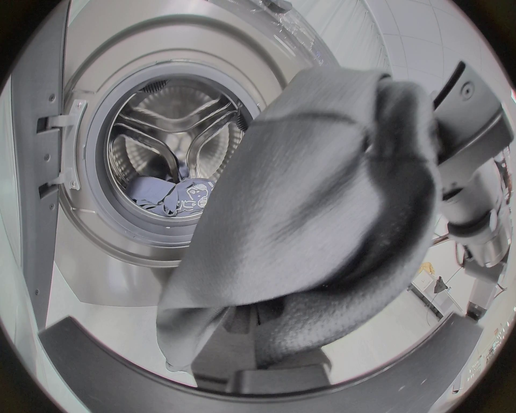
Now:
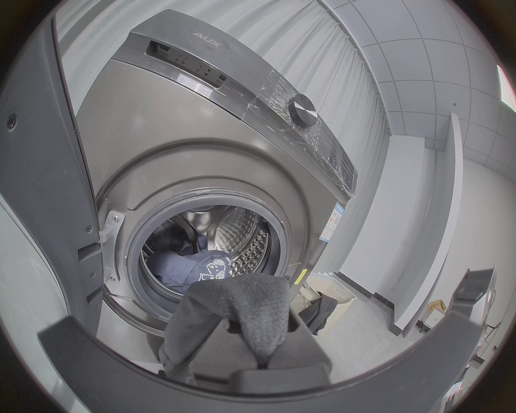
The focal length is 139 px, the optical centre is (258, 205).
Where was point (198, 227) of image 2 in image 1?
[179, 155]
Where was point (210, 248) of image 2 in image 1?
[192, 177]
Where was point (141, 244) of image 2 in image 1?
[99, 126]
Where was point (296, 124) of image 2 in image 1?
[270, 9]
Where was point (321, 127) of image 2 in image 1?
[301, 21]
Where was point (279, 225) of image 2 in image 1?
[257, 110]
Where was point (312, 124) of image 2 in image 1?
[287, 10]
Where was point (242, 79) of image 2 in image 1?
out of view
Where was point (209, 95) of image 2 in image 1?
out of view
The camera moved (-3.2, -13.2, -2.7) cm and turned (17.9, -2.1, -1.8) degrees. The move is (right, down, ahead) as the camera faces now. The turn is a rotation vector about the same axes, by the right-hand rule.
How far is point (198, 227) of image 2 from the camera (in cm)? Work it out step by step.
Same point in image 1: (179, 155)
Lens distortion: too large to triangulate
Estimated depth ≈ 48.8 cm
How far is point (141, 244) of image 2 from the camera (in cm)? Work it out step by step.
Same point in image 1: (99, 126)
Lens distortion: too large to triangulate
Estimated depth ≈ 16.6 cm
